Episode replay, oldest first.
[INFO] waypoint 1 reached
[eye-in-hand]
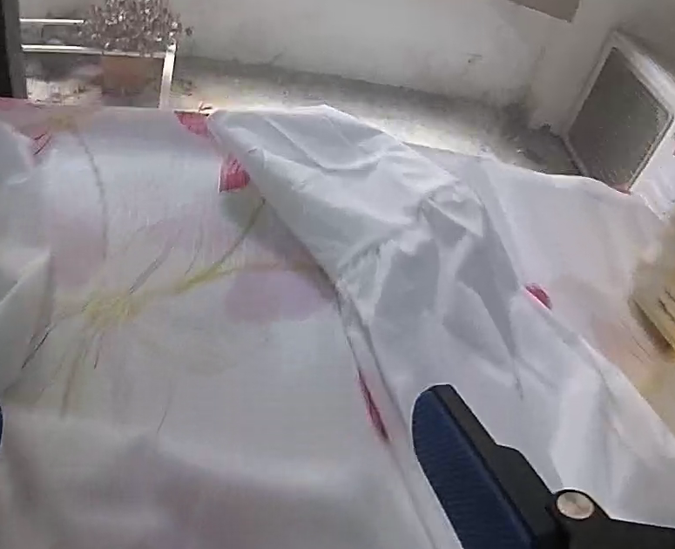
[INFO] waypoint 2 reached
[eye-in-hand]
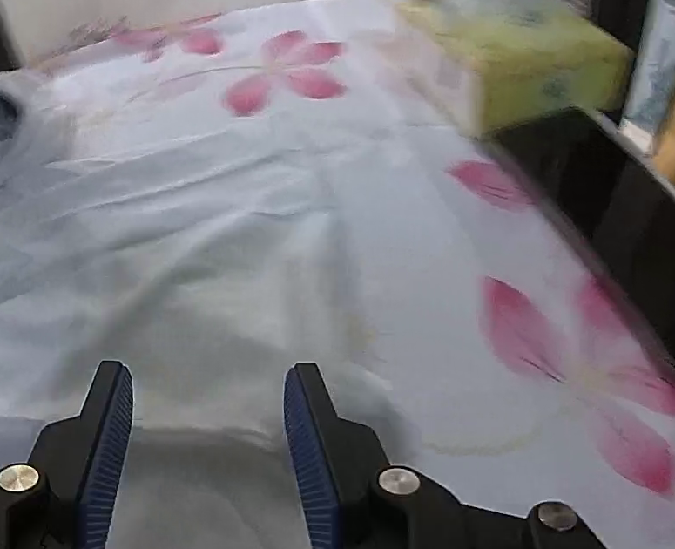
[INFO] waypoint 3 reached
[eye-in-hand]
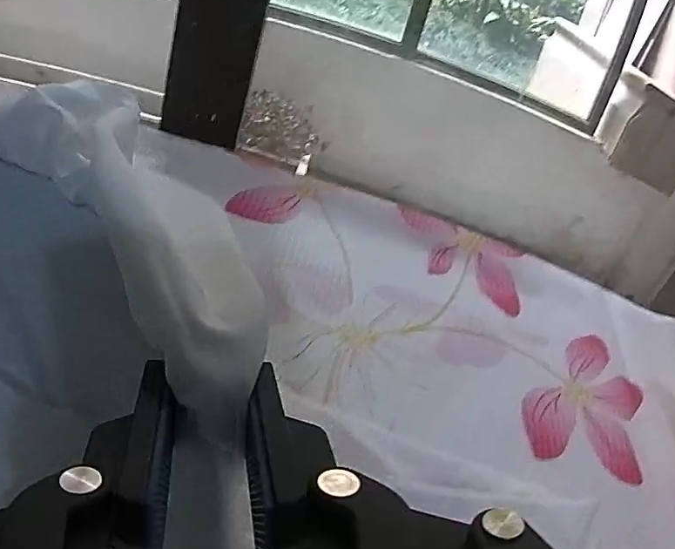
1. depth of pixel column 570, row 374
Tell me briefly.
Roughly 27.5 cm.
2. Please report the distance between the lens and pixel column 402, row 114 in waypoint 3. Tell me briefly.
Around 168.8 cm.
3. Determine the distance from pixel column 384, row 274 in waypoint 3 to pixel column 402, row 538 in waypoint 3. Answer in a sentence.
That's roughly 22.8 cm.
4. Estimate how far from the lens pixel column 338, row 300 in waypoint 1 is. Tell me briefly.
20.7 cm from the camera.
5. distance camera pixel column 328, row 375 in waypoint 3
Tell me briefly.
Roughly 22.9 cm.
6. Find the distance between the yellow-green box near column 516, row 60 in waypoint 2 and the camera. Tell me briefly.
Somewhere near 25.6 cm.
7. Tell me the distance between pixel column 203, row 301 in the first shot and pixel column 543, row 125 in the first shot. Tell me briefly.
Just about 203.5 cm.
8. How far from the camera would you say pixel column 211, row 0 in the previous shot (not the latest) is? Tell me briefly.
163.6 cm from the camera.
